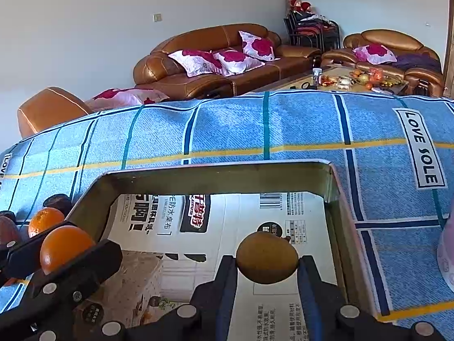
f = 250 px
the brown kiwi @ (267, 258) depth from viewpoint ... 11.3 cm.
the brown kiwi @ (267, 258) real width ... 2.9 cm.
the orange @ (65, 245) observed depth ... 9.5 cm.
